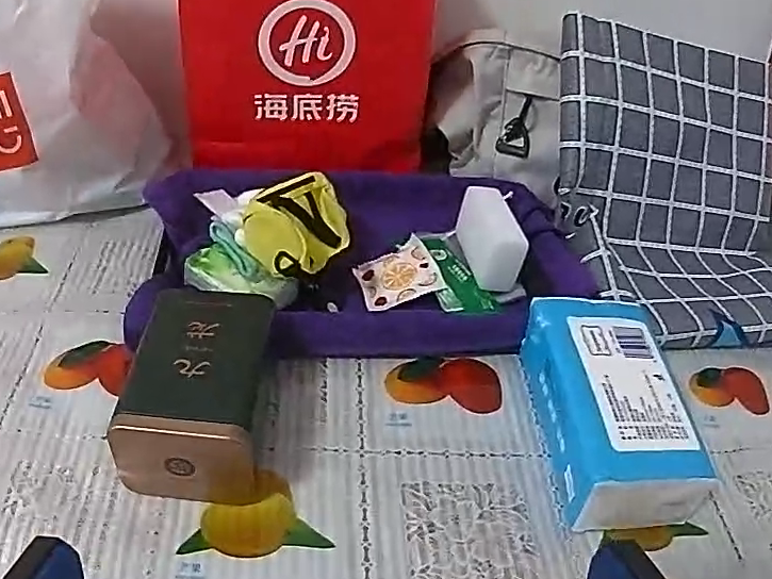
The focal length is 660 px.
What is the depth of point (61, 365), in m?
0.45
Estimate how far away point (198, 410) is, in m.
0.35
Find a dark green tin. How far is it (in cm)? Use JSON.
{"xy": [198, 386], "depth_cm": 36.2}
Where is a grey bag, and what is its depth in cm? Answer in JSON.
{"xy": [496, 104], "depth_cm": 59.8}
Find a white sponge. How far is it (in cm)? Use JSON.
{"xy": [491, 237], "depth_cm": 49.4}
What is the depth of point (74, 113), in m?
0.48
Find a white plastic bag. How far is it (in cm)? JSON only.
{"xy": [6, 72], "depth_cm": 43.9}
